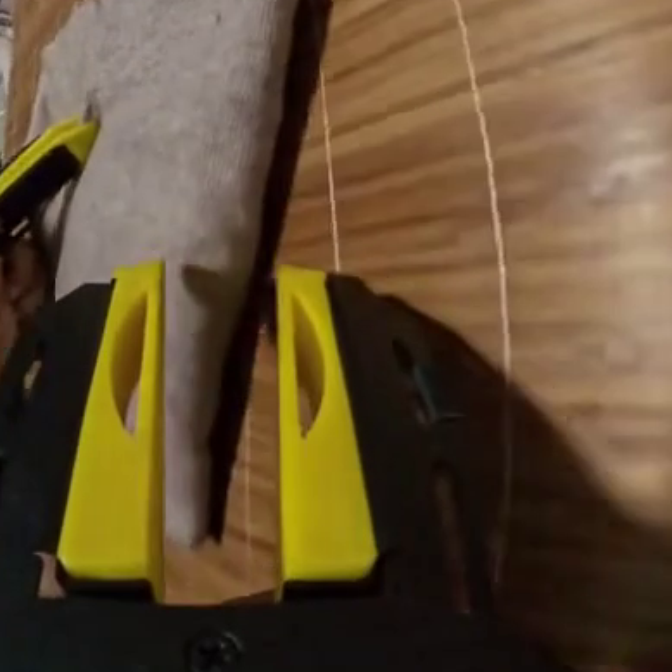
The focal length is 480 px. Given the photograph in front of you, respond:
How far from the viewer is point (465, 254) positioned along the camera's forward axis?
7.62 inches

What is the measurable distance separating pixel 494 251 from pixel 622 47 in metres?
0.091

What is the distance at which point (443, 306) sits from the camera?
0.661 feet

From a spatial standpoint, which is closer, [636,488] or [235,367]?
[636,488]

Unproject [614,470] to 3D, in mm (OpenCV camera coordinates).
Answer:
(101, 49, 160)

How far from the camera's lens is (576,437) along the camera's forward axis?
0.554 feet

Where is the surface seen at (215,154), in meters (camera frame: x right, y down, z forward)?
(-0.064, -0.100, 0.246)

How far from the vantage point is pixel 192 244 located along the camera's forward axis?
25.4 cm

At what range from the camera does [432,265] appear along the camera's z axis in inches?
7.99

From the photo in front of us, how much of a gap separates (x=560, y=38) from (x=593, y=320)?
0.342ft

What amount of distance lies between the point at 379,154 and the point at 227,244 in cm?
9.5

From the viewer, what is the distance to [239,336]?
28.7 cm

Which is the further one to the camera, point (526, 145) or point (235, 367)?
point (235, 367)

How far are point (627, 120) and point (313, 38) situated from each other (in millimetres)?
166

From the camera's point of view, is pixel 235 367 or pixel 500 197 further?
pixel 235 367

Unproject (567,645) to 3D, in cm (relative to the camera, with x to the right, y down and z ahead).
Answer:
(10.0, 12.4, 16.7)

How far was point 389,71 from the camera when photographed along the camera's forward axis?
206 mm

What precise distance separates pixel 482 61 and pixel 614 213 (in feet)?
0.265

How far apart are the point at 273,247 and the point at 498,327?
0.132 metres

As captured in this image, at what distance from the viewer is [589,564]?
0.164m

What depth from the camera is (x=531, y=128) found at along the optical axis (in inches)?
6.68
